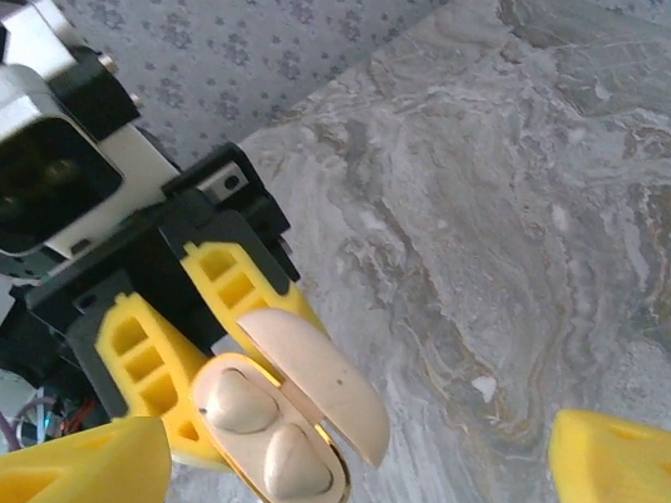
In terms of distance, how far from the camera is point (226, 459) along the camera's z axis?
0.435ft

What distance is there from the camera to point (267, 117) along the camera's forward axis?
0.796 m

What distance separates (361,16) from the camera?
0.760 meters

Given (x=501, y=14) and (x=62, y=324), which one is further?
(x=501, y=14)

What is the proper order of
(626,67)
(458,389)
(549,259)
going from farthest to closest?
(626,67) > (549,259) > (458,389)

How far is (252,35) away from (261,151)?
0.168 meters

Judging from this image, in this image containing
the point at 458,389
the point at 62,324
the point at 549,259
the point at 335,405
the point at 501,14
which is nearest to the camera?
the point at 335,405

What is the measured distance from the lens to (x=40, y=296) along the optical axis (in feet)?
0.561

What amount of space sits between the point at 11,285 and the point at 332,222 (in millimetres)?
329

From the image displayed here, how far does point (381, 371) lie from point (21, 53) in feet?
1.196

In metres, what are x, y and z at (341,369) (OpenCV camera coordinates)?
(0.002, 0.029, 0.122)

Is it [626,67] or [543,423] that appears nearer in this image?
[543,423]

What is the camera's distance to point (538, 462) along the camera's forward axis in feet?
1.131

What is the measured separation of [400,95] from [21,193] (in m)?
0.588

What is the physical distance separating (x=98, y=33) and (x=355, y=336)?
51.2cm

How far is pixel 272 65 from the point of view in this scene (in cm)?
75.1

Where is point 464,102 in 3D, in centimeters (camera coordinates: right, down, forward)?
(16.0, -18.5, 60.0)

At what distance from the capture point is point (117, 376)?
0.512 feet

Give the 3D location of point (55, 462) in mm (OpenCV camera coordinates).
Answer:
(-42, 31, 74)

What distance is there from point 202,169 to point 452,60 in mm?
569

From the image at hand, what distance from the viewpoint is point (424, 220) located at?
0.517m

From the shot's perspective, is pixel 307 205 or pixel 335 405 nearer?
pixel 335 405

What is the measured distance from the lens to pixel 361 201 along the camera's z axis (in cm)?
57.0
